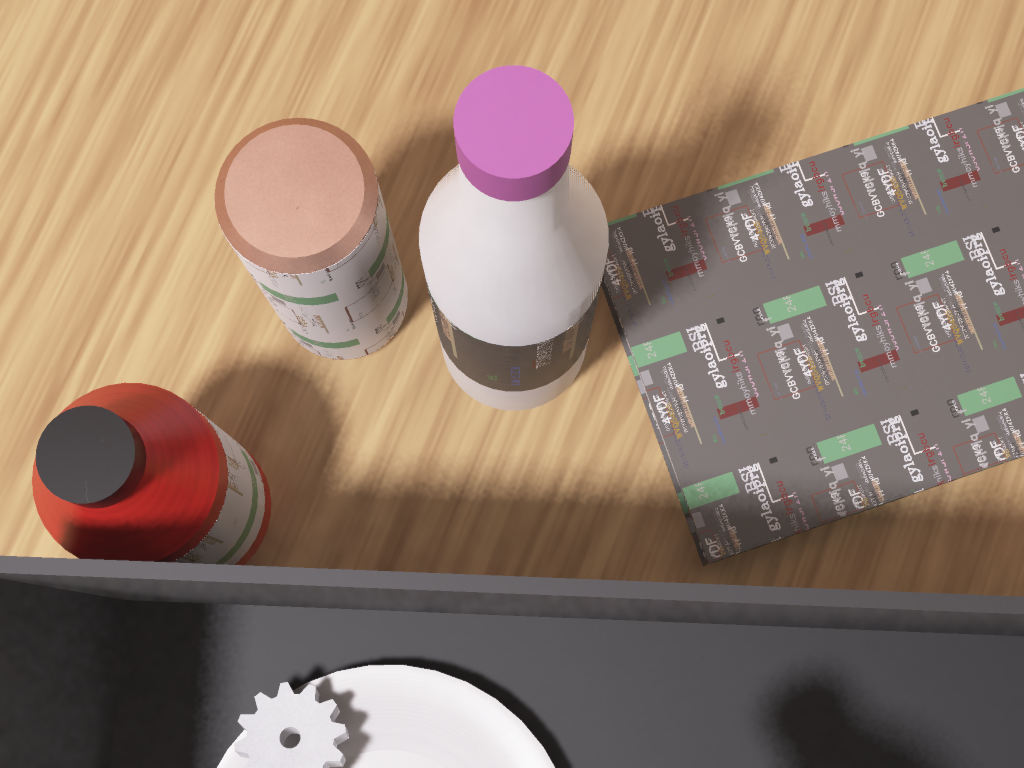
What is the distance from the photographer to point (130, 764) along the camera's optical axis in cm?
52.8

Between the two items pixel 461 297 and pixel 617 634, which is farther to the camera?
pixel 617 634

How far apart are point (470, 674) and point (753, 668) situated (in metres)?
0.11

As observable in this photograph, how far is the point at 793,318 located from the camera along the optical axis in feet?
1.80

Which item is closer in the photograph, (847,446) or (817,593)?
(817,593)

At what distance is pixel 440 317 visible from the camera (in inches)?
18.16

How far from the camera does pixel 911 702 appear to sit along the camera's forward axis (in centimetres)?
53.2

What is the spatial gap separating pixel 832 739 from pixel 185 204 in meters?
0.34

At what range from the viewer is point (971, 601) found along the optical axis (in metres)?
0.38

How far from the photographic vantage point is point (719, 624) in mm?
538

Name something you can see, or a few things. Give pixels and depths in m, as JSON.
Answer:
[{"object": "can", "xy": [314, 235], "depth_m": 0.434}]

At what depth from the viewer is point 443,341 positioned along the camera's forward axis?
505mm

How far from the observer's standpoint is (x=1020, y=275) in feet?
1.81

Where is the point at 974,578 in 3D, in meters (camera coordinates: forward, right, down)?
(0.544, 0.185, 0.078)

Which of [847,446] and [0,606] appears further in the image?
[847,446]

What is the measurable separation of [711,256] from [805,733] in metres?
0.19

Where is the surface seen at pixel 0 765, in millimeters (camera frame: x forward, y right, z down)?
(414, -155, 116)

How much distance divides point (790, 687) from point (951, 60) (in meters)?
0.28
